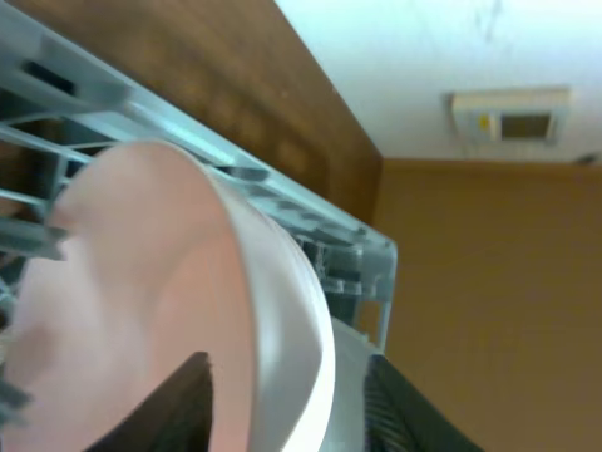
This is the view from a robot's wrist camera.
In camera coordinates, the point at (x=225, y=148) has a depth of 18.9 cm.
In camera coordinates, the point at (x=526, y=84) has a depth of 47.1 cm.
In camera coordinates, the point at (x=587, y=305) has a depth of 62.2 cm.
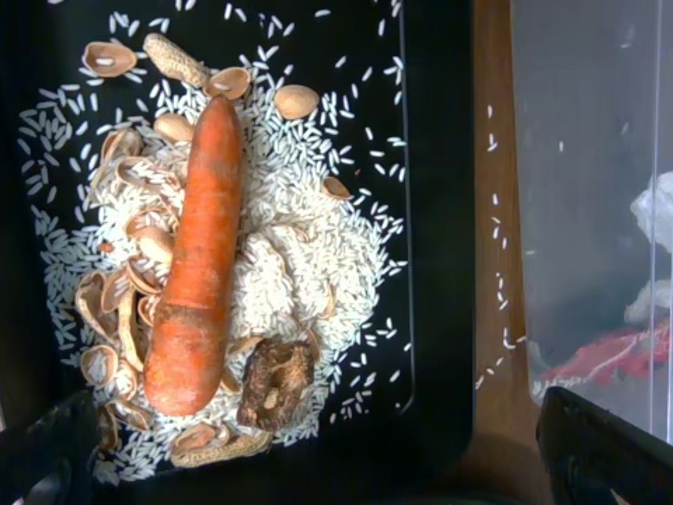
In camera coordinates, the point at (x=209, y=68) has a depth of 19.0 cm.
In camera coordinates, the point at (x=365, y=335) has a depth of 23.6 cm.
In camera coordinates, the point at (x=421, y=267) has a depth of 23.4 cm.
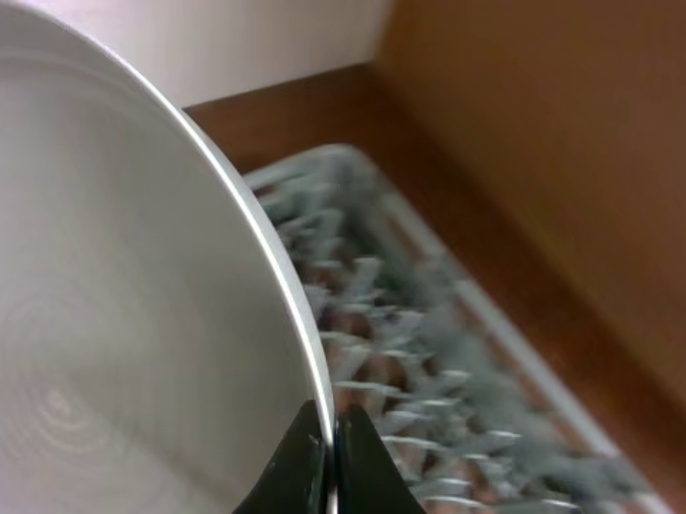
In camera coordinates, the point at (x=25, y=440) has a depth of 13.9 cm.
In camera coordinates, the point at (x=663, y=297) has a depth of 48.3 cm.
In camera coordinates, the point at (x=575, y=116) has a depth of 49.0 cm.
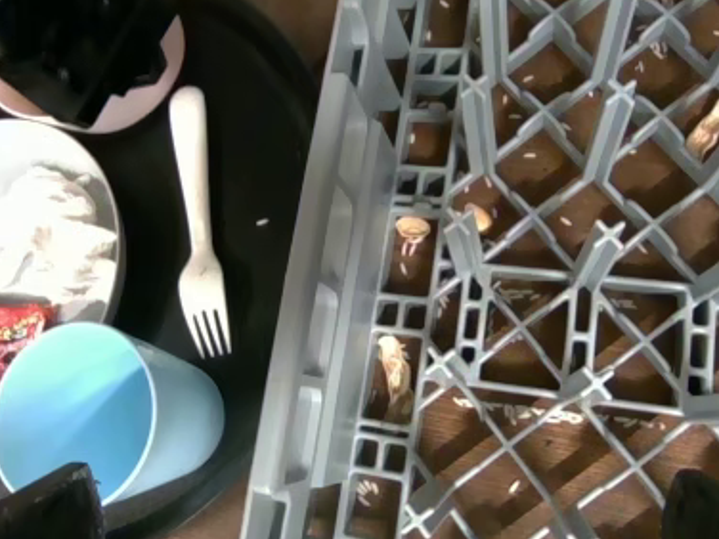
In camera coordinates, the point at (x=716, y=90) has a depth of 30.0 cm.
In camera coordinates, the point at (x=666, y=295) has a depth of 28.2 cm.
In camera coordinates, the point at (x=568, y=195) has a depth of 29.9 cm.
